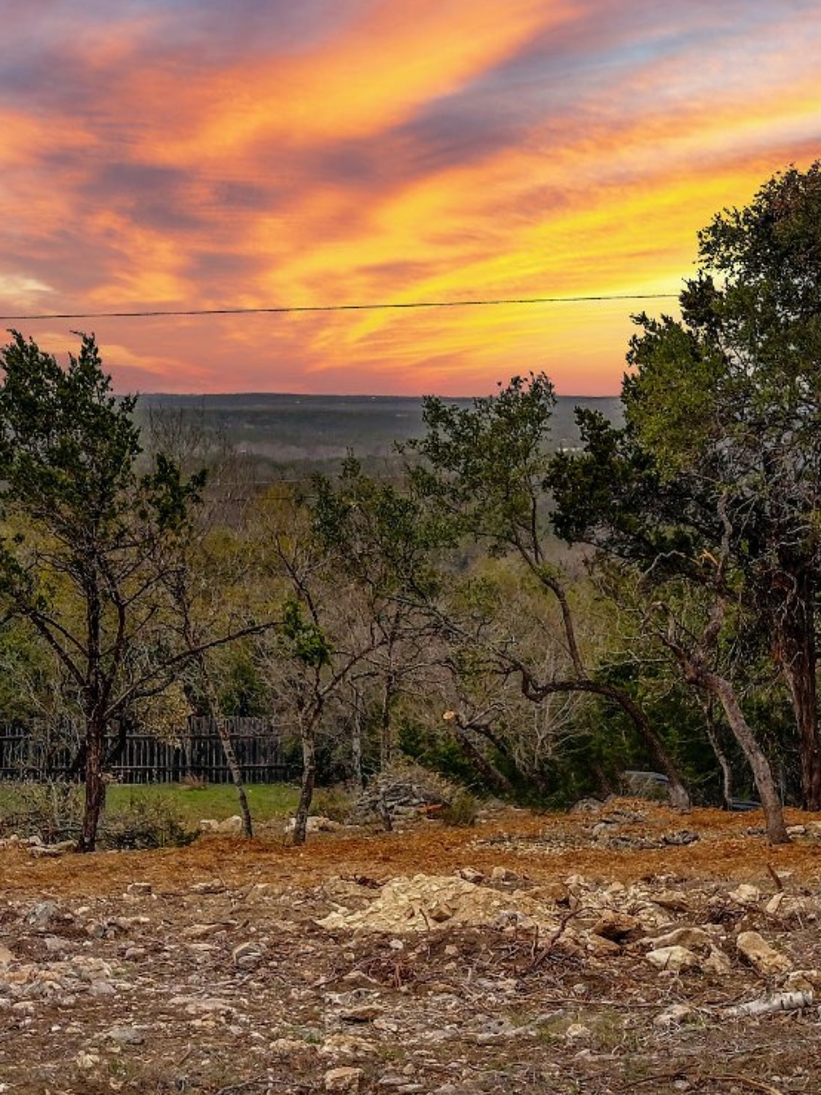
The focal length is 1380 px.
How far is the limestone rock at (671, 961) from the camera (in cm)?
812.5
